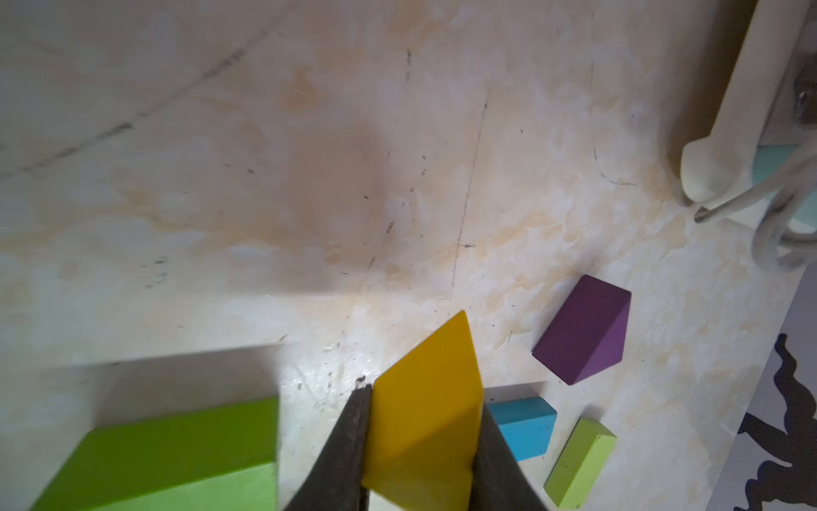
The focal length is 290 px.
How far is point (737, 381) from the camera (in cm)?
31.6
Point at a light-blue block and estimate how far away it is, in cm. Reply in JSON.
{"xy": [526, 417], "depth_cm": 17.0}
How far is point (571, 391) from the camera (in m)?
0.200
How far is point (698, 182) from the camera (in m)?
0.174
